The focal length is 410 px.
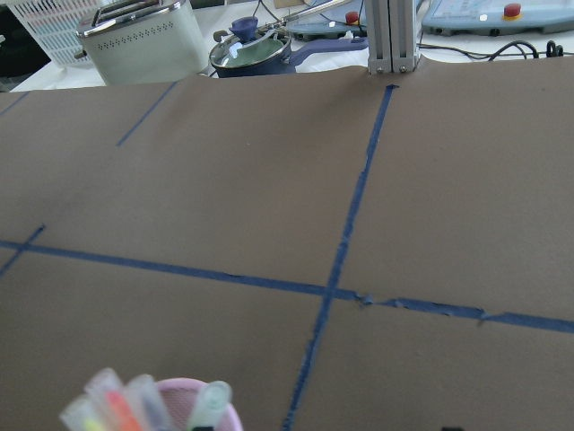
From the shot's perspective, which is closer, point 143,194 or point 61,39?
point 143,194

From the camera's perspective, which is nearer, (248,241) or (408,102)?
(248,241)

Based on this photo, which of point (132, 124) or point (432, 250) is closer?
point (432, 250)

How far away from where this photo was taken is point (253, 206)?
0.48 meters

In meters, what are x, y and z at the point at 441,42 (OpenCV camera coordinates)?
(0.309, -0.345, 0.834)

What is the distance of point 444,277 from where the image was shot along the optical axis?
0.36 m

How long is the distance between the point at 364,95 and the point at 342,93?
0.04m

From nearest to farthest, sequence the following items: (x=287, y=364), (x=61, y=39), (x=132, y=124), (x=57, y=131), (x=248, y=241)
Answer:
1. (x=287, y=364)
2. (x=248, y=241)
3. (x=132, y=124)
4. (x=57, y=131)
5. (x=61, y=39)

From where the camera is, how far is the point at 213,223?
0.47m

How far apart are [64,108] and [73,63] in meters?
0.50

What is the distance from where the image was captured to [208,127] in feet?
2.05

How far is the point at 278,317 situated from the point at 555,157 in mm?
321

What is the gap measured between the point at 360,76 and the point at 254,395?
0.48m

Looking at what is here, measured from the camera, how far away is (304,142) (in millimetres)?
540

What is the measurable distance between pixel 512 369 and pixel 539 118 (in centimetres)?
30.6

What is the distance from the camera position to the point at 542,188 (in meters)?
0.40

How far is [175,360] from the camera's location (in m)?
0.36

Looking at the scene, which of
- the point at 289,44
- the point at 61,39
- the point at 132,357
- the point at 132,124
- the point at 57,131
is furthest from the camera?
the point at 61,39

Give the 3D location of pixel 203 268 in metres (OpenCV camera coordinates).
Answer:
(-0.088, 0.056, 0.427)

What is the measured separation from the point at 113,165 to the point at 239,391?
0.42 m

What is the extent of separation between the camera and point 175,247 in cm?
46.0

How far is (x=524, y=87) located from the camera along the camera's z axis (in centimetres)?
51.1

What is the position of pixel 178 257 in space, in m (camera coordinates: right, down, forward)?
(-0.118, 0.047, 0.448)
